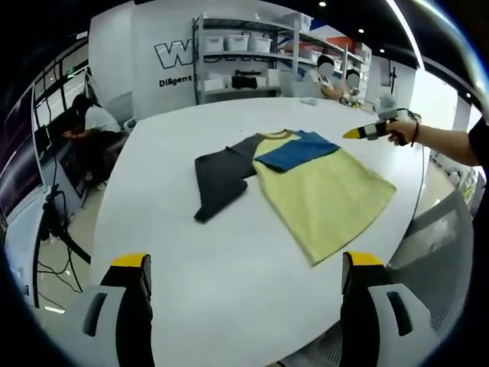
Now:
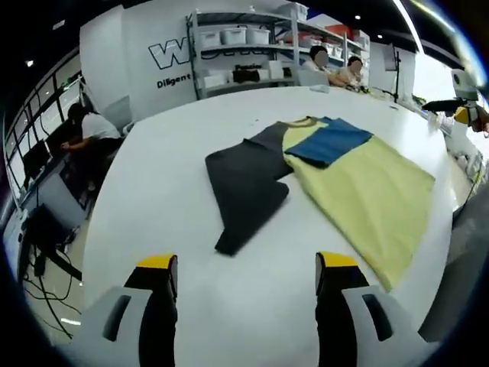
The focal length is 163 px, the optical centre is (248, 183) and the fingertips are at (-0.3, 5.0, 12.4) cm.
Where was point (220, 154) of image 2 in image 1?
[207, 158]
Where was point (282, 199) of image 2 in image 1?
[240, 193]
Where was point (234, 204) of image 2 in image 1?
[211, 197]
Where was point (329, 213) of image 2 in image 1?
[275, 205]
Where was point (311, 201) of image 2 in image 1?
[264, 196]
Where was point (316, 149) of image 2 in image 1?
[280, 158]
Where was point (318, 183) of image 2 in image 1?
[272, 184]
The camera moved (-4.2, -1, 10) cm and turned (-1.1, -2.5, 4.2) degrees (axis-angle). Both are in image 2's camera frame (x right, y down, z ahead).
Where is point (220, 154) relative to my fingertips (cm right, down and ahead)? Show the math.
Same point in image 1: (207, 158)
Lens distortion: small
Corrected for the turn = (207, 158) rotated by (1.1, 2.5, -4.2) degrees = (213, 158)
Disparity in x = 213 − 220 = -7 px, too small to triangulate
Estimated depth ≈ 31.3 cm
Right of the camera ≈ -5.5 cm
Down from the camera ≈ -5.7 cm
Offset = (right, down, depth) − fingertips = (-5.5, -5.7, 31.3) − (-0.3, 5.0, 12.4) = (-5.2, -10.7, 18.9) cm
Would closing now pinch that exact spot? no
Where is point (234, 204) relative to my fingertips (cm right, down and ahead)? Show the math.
Same point in image 1: (211, 197)
Lens distortion: too large to triangulate
Estimated depth ≈ 21.5 cm
Right of the camera = (x − centre x) × depth ÷ focal length = (234 − 248) × 21.5 ÷ 163 = -1.8 cm
Down from the camera = (y − centre y) × depth ÷ focal length = (204 − 183) × 21.5 ÷ 163 = 2.8 cm
Offset = (right, down, depth) − fingertips = (-1.8, 2.8, 21.5) − (-0.3, 5.0, 12.4) = (-1.5, -2.2, 9.1) cm
Would closing now pinch that exact spot? no
